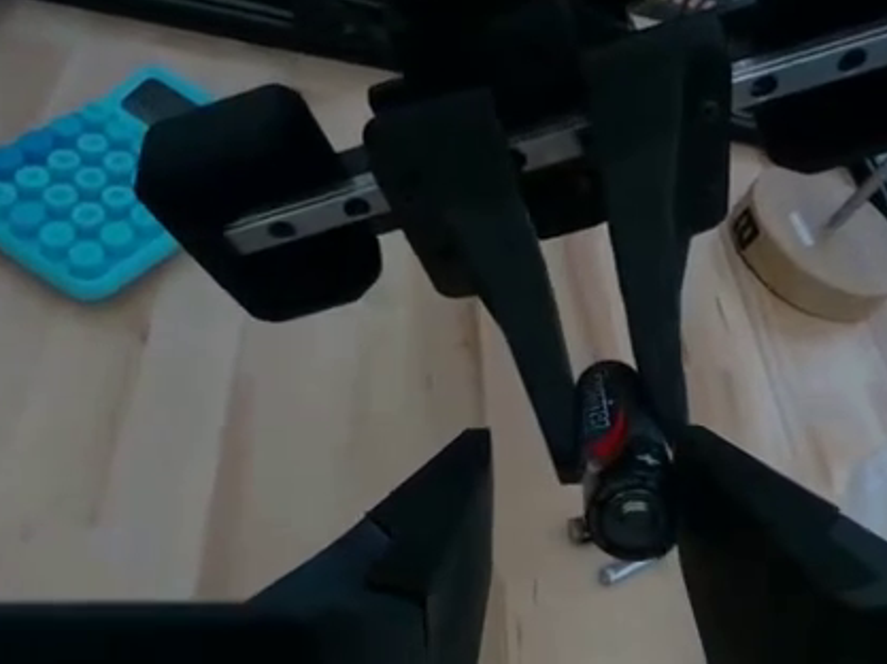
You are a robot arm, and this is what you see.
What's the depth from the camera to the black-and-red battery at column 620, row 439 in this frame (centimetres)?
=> 10.4
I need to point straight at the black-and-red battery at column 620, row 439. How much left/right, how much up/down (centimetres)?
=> right 0.7, up 0.4
